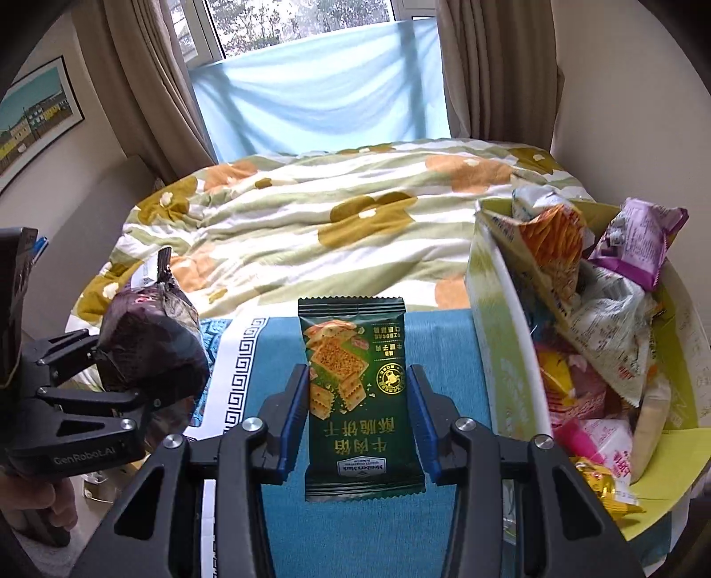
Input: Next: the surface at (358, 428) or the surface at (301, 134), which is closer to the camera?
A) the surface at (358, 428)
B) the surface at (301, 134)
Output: A) the surface at (358, 428)
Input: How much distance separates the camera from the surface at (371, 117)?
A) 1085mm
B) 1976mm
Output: A) 1085mm
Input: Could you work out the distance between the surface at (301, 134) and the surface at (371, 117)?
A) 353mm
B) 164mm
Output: A) 353mm
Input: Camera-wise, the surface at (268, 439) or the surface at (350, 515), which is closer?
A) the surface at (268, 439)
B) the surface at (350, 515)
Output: A) the surface at (268, 439)
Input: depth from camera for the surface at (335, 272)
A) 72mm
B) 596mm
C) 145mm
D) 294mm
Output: B) 596mm
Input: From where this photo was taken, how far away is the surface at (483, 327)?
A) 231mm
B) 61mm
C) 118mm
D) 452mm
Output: A) 231mm
